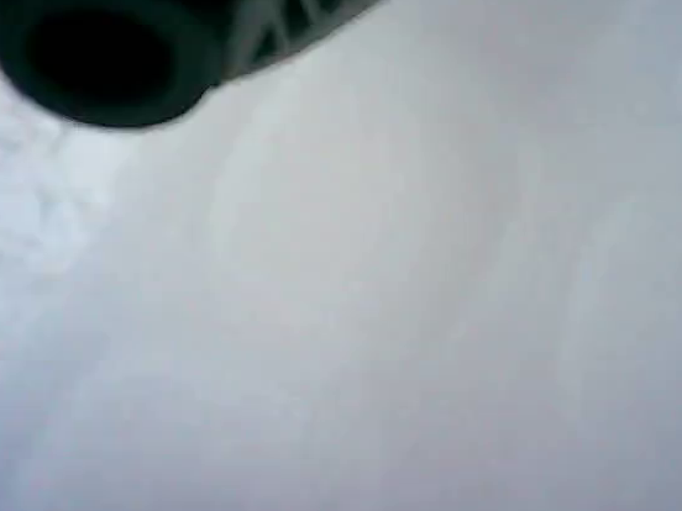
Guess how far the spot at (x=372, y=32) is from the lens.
roughly 20.7 cm
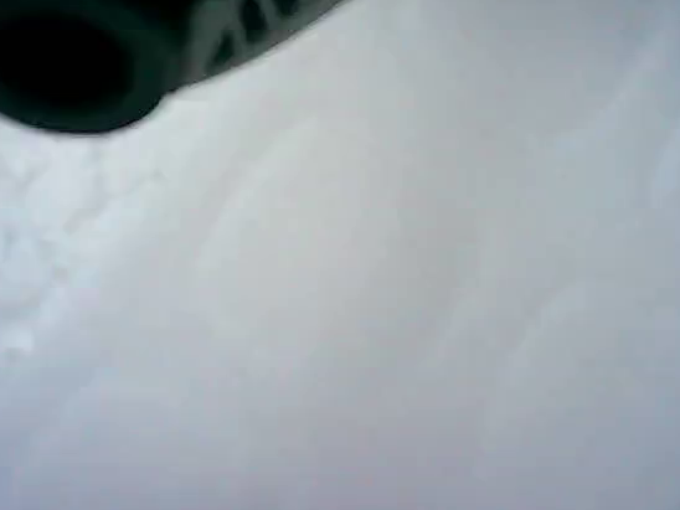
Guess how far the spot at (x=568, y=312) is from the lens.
roughly 28.3 cm
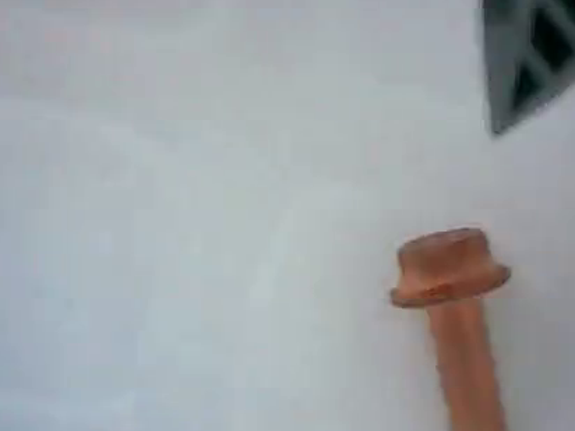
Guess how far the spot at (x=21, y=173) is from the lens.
roughly 23.1 cm
